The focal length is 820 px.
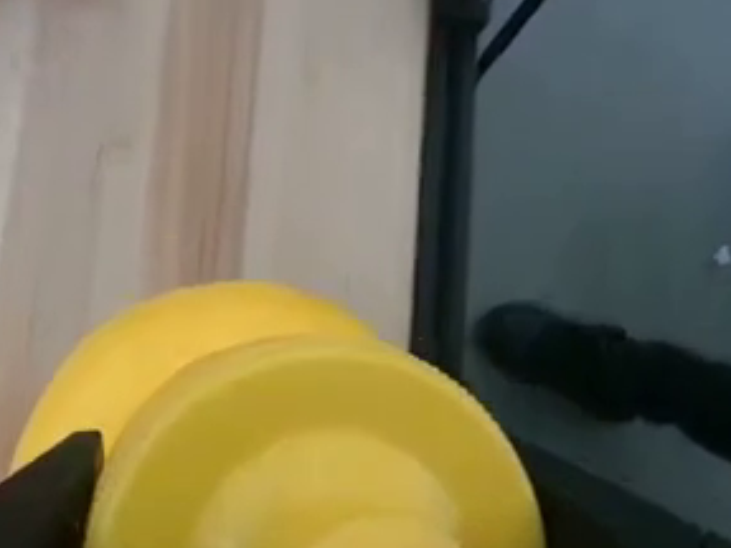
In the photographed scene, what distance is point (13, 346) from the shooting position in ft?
0.789

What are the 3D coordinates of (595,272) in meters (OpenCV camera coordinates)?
(0.339, 0.001, 1.327)

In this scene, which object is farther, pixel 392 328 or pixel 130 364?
pixel 392 328

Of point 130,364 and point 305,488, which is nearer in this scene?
point 305,488

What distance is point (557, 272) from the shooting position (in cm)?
129.9

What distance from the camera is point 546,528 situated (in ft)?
0.284

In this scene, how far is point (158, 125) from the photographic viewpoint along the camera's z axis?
0.893 ft

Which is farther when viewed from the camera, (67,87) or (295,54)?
(295,54)

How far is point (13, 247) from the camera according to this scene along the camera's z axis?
24.6 cm

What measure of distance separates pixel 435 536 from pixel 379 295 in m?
0.222

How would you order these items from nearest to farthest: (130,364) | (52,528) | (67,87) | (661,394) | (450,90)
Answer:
1. (52,528)
2. (130,364)
3. (67,87)
4. (450,90)
5. (661,394)

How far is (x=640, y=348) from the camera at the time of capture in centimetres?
115.7

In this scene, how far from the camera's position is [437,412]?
84mm

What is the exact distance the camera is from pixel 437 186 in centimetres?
31.1

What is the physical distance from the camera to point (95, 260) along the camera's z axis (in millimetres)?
255

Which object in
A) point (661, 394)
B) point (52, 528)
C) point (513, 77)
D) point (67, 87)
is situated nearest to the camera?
point (52, 528)

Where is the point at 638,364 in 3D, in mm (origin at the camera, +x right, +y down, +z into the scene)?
(347, 120, 1139)

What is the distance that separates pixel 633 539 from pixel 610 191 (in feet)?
4.395

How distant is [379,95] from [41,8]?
122mm

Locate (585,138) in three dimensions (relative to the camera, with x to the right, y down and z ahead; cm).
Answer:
(33.0, -20.8, 136.0)

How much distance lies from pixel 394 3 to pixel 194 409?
26.7cm

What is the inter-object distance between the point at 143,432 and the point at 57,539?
1.3cm

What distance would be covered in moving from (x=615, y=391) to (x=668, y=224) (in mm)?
367
